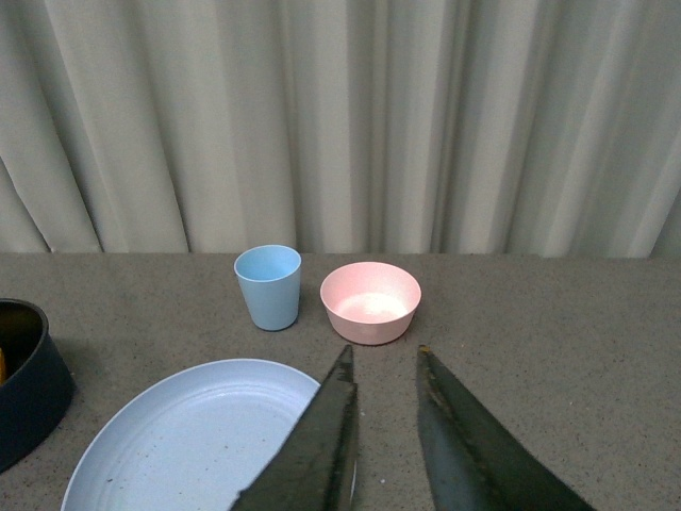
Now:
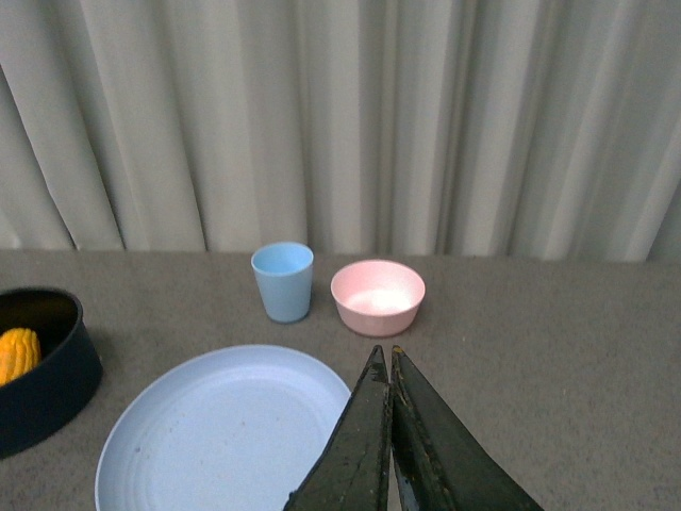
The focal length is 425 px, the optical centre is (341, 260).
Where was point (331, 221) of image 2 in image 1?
[321, 220]
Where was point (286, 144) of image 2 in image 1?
[271, 138]
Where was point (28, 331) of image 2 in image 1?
out of view
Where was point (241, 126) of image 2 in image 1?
[221, 119]
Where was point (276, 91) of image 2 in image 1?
[258, 81]
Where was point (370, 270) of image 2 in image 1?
[362, 273]
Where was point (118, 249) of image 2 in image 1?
[95, 251]
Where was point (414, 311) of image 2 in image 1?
[410, 316]
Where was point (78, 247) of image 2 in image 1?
[52, 249]
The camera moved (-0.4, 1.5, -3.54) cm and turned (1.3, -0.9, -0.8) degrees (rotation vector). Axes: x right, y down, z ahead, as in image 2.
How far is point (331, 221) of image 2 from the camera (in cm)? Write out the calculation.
Match in image 1: (321, 220)
Lens distortion: small
Corrected for the turn = (321, 220) rotated by (-1.3, 0.9, 0.8) degrees = (328, 230)
Shift in y = 230 - 221 = 9 px, too small to triangulate
Depth by eye: about 69.4 cm
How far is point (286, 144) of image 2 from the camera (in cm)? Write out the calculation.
Match in image 1: (271, 138)
Lens distortion: small
Corrected for the turn = (271, 138) rotated by (-1.3, 0.9, 0.8) degrees = (280, 148)
Shift in x = 280 - 286 = -6 px, too small to triangulate
Depth by eye: about 61.9 cm
